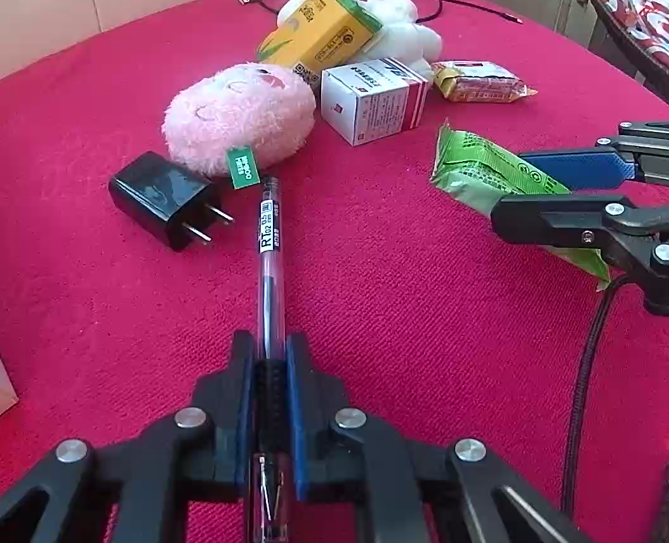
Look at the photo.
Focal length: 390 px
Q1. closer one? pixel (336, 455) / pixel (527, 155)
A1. pixel (336, 455)

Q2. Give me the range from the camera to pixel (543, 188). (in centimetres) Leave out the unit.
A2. 15

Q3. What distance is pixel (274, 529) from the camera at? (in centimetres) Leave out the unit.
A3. 9

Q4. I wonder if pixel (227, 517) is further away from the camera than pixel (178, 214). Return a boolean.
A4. False

